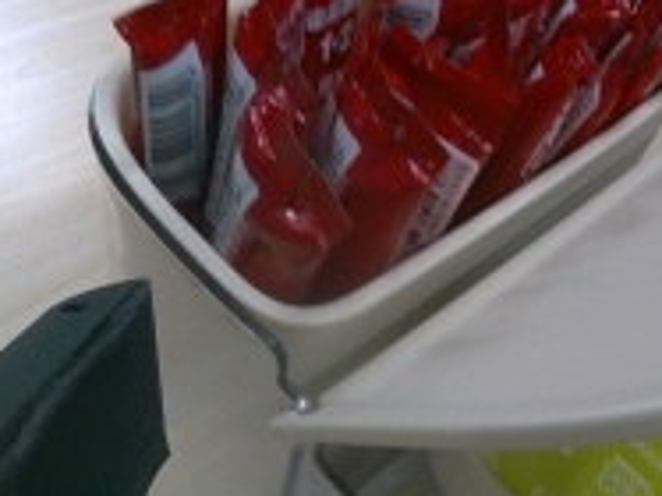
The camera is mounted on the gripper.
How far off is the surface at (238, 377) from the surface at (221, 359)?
0.5 centimeters.
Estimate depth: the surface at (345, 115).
12.7 centimeters.
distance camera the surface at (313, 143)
13.5 centimeters.
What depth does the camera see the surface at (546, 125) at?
14.1 centimeters.
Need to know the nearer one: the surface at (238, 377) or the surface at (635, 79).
The surface at (238, 377).
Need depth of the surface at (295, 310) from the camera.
11.3 centimeters.
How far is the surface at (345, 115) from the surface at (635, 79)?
8.1 centimeters.
